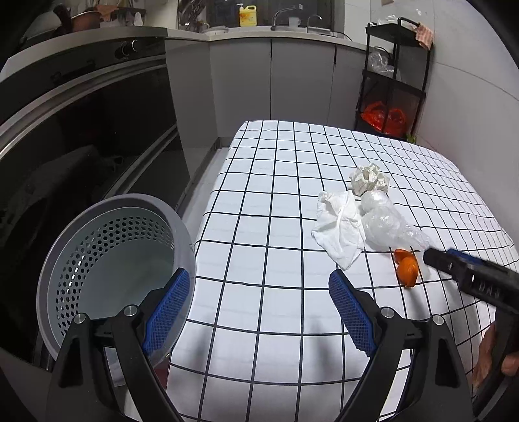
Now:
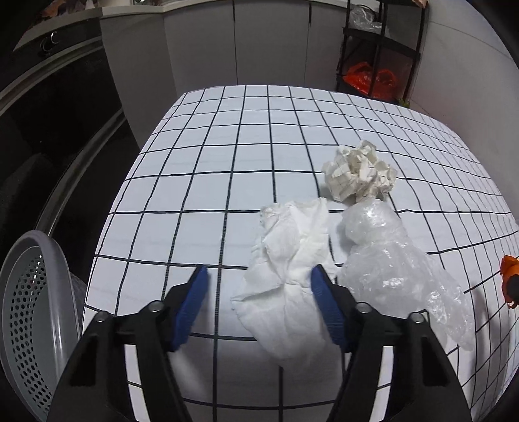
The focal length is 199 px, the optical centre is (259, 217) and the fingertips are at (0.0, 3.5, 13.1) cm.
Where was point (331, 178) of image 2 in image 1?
[354, 181]
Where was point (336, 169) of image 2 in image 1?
[357, 177]
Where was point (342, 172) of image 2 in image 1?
[360, 178]
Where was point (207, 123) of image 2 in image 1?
[273, 146]
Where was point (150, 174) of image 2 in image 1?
[241, 171]
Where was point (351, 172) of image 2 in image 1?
[364, 178]
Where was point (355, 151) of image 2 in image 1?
[366, 167]
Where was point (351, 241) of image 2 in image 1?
[365, 211]
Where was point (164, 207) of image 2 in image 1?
[259, 190]
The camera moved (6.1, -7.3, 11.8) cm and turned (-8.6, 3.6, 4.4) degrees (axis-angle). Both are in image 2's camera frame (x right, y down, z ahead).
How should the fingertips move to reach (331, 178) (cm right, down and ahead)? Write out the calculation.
In image 1: (354, 181)
Lens distortion: too large to triangulate
Depth: about 14.6 cm
Right of the camera: about 5.6 cm
Down from the camera: about -3.0 cm
Offset = (right, down, depth) - fingertips = (5.6, -3.0, 14.6) - (0.0, 3.5, 13.1) = (5.6, -6.5, 1.5) cm
Between the fingers? no
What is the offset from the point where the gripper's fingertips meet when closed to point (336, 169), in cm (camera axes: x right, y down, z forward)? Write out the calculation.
In image 1: (357, 177)
Lens distortion: too large to triangulate
Depth: about 14.3 cm
Right of the camera: about 6.0 cm
Down from the camera: about -3.7 cm
Offset = (right, down, depth) - fingertips = (6.0, -3.7, 14.3) - (0.0, 3.5, 13.1) = (6.0, -7.2, 1.2) cm
Between the fingers? no
